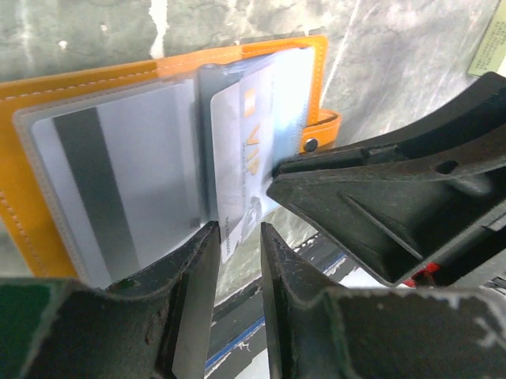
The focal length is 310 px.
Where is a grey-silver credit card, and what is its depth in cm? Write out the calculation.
Pixel: (116, 162)
Edges: (48, 203), (201, 165)
Span in pixels = sqrt((201 - 48)^2 + (203 - 165)^2) = 158 px
Physical span: about 5.8 cm
Distance = focal length * physical span / span in pixels = 310 * 5.8 / 158 = 11.4 cm
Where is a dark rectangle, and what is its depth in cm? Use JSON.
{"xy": [80, 132], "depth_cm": 9.3}
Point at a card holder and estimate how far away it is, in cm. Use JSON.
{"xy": [25, 212], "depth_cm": 9.5}
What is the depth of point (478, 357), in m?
0.029
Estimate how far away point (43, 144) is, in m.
0.088
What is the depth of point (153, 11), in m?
0.104
